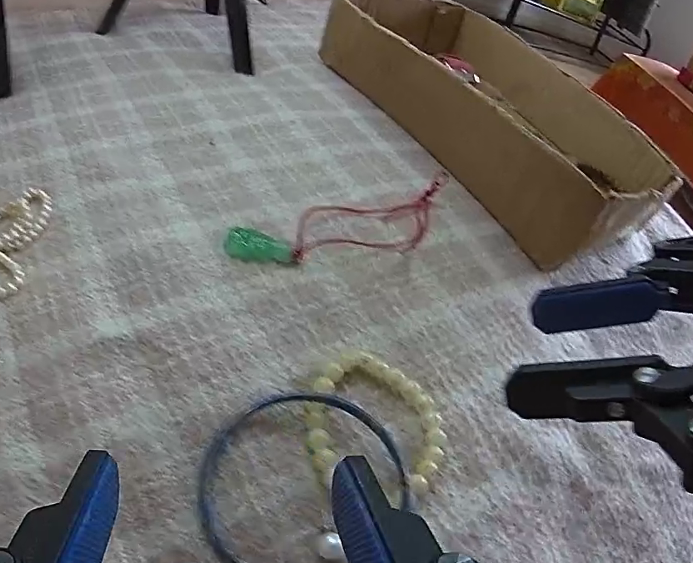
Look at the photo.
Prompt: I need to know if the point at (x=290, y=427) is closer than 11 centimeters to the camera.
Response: nope

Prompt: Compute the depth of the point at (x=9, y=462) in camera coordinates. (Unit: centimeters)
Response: 13.0 centimeters

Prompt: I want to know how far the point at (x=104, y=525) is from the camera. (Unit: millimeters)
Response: 90 millimeters

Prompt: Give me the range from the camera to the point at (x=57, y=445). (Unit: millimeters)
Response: 140 millimeters

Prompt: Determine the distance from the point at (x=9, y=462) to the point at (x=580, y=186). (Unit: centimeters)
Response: 28.0 centimeters

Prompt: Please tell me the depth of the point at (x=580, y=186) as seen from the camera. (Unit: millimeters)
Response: 248 millimeters

